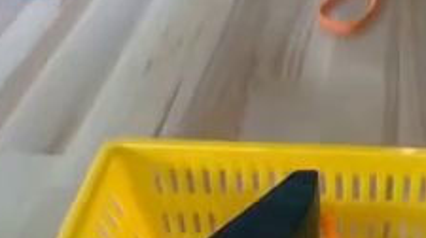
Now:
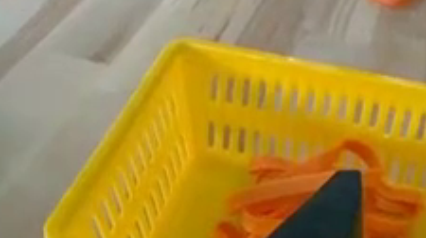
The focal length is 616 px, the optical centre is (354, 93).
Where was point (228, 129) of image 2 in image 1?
[181, 216]
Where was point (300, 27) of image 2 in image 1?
[253, 76]
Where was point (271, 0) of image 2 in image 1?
[223, 49]
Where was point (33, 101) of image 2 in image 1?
out of view
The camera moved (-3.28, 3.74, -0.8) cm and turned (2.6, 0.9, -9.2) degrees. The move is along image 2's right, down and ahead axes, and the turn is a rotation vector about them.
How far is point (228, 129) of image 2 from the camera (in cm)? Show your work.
Match in image 1: (181, 216)
Lens distortion: small
Without the rotation = (181, 216) rotated by (-2.6, -0.9, 9.2) degrees = (149, 215)
Disparity in y = 215 - 129 = 86 px
Pixels from centre = 215 - 93 = 122 px
Depth = (focal length * move down - pixels from centre * move ahead) / disparity = (616 * 3.74 - 122 * (-0.8)) / 86 = (2303.84 - (-97.6)) / 86 = 2401.44 / 86 = 27.9 cm
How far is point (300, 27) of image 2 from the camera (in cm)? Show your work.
Match in image 1: (253, 76)
Lens distortion: small
Without the rotation = (253, 76) rotated by (-2.6, -0.9, 9.2) degrees = (245, 87)
Disparity in y = 87 - 27 = 60 px
Pixels from centre = 87 - 93 = -6 px
Depth = (focal length * move down - pixels from centre * move ahead) / disparity = (616 * 3.74 - (-6) * (-0.8)) / 60 = (2303.84 - 4.8) / 60 = 2299.04 / 60 = 38.3 cm
